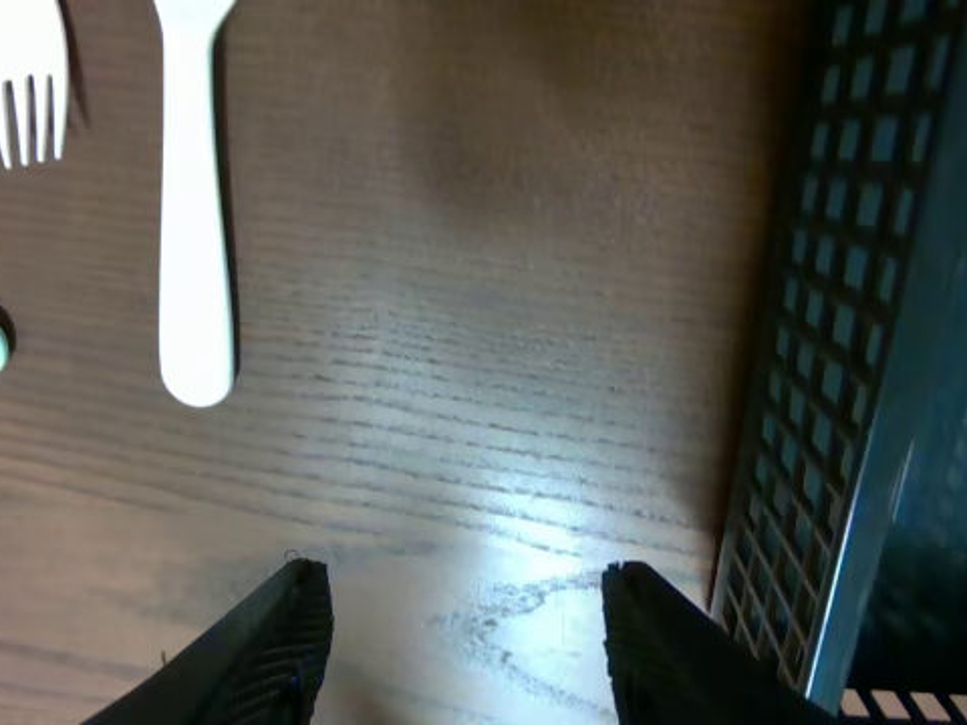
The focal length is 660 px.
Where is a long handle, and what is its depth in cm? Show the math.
Location: (196, 319)
Opposite edges: (162, 220), (221, 218)
Apparent size = √((221 − 162)² + (220 − 218)²) = 59 px
Real size ≈ 1.7 cm
Distance = focal length × real size / apparent size = 660 × 1.7 / 59 = 19.0 cm
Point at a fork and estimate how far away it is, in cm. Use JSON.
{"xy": [31, 47], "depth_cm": 17.1}
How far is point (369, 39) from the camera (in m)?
0.171
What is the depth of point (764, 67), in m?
0.169
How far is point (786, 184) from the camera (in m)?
0.173
